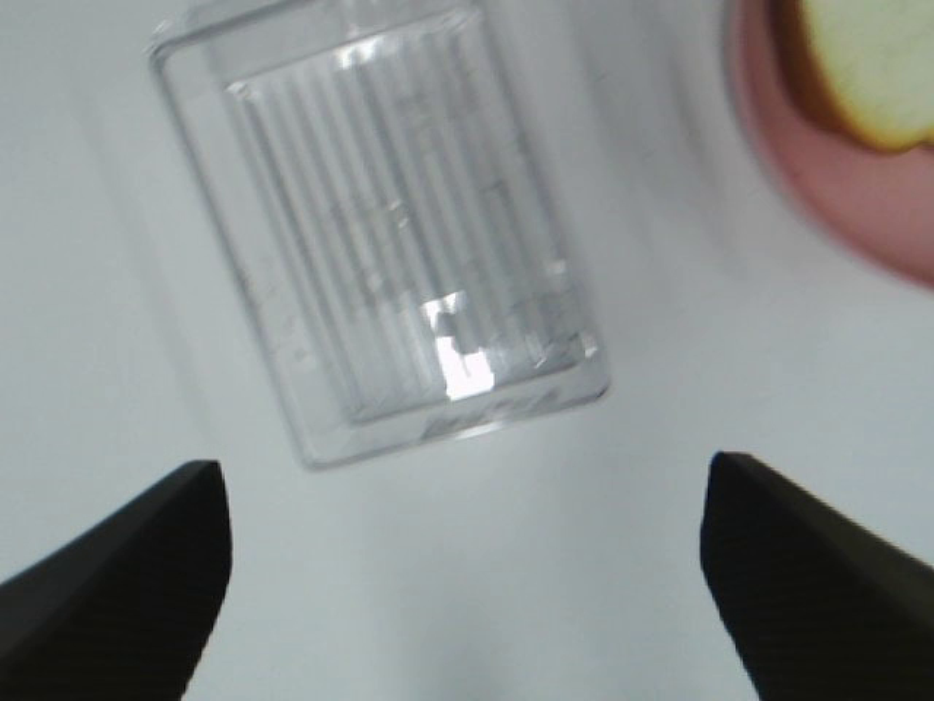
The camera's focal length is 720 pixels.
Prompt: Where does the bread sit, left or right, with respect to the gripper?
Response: Right

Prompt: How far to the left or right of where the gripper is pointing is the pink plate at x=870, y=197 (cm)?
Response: Right 17.7 cm

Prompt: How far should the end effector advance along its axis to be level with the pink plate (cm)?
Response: 20.6 cm

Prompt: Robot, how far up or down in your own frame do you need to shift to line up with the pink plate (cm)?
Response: Up 1.0 cm

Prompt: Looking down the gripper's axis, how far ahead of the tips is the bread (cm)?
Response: 20.6 cm

